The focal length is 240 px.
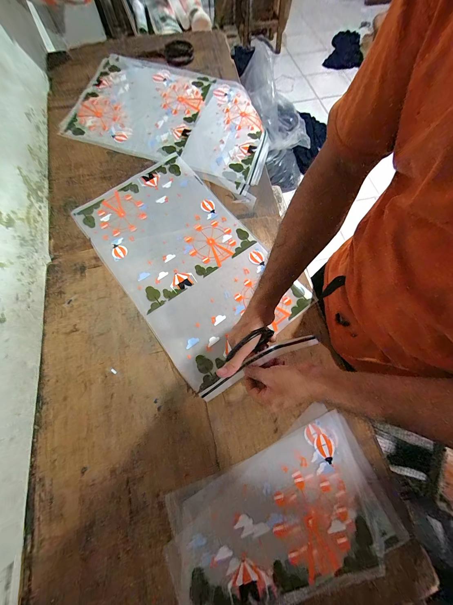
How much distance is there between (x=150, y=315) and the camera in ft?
1.763

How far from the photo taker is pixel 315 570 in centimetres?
37.6

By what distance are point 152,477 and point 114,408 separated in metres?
0.140

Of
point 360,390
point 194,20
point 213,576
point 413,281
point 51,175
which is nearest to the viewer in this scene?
point 413,281

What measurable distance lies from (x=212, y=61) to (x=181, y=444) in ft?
3.673

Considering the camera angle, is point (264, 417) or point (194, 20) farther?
point (194, 20)

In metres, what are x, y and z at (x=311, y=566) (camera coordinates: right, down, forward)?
(0.134, 0.416, 0.378)

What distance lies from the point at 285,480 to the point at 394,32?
1.934ft

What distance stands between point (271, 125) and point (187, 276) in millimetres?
1424

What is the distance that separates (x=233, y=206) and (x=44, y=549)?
0.779 metres

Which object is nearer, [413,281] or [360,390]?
[413,281]

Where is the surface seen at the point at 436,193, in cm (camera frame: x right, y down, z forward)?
(18.1, -9.3, 20.6)

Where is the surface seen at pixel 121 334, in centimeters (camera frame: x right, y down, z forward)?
(-22.7, 6.9, 51.8)

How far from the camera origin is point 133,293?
0.560 metres

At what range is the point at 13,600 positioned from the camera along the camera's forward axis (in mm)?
364

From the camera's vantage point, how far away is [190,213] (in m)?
0.643

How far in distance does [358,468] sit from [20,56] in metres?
1.272

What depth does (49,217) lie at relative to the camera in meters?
0.642

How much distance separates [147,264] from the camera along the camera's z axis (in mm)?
593

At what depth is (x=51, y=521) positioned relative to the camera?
1.303 ft

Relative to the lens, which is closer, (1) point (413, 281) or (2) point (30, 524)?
(1) point (413, 281)

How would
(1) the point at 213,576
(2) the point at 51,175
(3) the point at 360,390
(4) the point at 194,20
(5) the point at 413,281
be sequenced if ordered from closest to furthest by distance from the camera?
(5) the point at 413,281, (3) the point at 360,390, (1) the point at 213,576, (2) the point at 51,175, (4) the point at 194,20

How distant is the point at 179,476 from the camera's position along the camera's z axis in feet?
1.380
